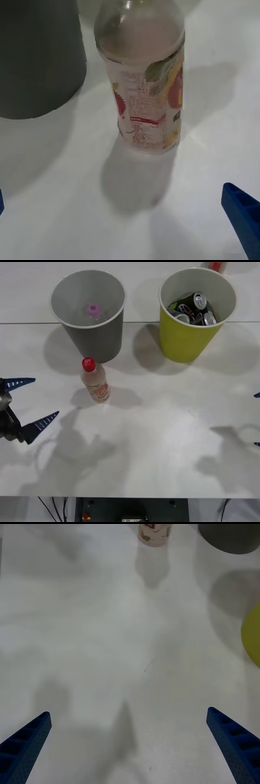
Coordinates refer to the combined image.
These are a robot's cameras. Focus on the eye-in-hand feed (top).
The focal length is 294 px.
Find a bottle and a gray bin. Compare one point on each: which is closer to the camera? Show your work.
Bottle: at (140, 50), depth ≈ 19.9 cm
Gray bin: at (4, 19), depth ≈ 24.9 cm
Comparison: 19.9 < 24.9
Closer: bottle
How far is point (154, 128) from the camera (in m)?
0.27
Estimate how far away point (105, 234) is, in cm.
27.7
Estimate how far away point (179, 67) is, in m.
0.23
